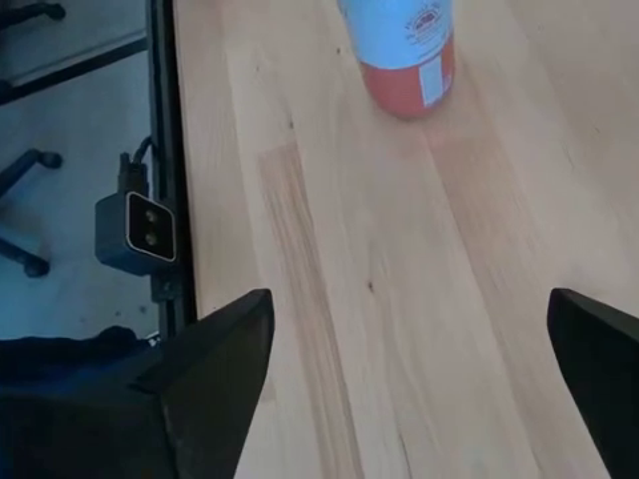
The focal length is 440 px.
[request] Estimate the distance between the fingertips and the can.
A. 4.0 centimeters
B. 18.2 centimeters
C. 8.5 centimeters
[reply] B
